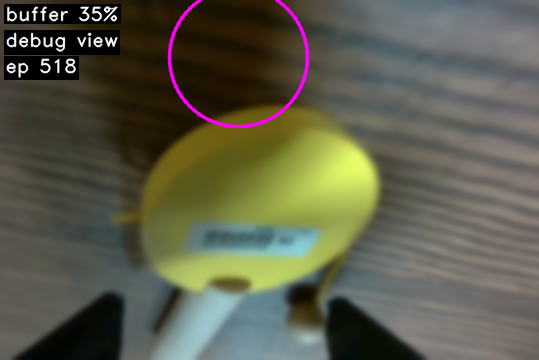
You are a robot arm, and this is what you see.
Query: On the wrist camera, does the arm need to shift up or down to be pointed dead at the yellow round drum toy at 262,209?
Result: Up.
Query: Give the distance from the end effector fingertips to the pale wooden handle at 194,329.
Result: 0.010 m.
